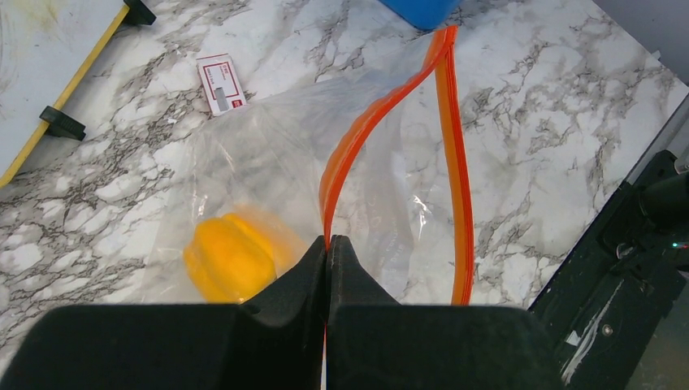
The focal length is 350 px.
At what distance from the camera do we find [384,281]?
0.351 m

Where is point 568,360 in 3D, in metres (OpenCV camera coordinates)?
(0.231, 0.169, 0.365)

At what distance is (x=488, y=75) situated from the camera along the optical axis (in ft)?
1.542

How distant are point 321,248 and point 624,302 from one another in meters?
0.435

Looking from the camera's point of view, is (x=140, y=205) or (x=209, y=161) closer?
(x=140, y=205)

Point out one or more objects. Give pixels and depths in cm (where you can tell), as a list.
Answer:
- orange zipper (366,122)
- clear zip-top bag (268,153)
- yellow pepper (231,258): 27.0 cm

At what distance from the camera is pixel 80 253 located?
0.305m

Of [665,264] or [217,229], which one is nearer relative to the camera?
[217,229]

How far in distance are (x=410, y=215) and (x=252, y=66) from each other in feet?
0.806

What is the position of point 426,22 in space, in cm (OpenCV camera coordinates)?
(10.2, -22.9, 45.2)

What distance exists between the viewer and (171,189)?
33.9 cm

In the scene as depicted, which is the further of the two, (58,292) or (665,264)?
(665,264)

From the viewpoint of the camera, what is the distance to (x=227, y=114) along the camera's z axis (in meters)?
0.361

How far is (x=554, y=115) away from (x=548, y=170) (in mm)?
87

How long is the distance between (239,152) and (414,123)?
20.5cm

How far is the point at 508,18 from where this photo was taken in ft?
1.688

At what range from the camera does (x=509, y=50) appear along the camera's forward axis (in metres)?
0.494

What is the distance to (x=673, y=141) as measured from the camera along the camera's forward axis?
0.503 m
